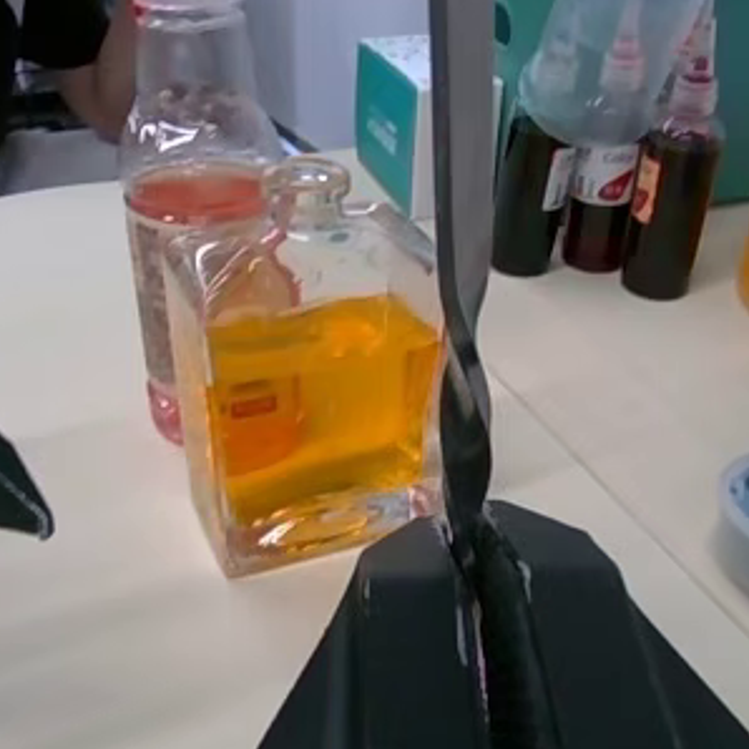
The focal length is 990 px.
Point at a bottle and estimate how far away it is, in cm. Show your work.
Location: (307, 328)
Edge pixels: (287, 163), (332, 550)
Span in the image = √((332 − 287)² + (550 − 163)²) = 390 px
True span ≈ 14.0 cm
Distance = focal length × true span / span in the image = 990 × 14.0 / 390 = 35.5 cm
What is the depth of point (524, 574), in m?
0.077
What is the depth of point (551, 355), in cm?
50.0
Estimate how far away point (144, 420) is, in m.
0.440
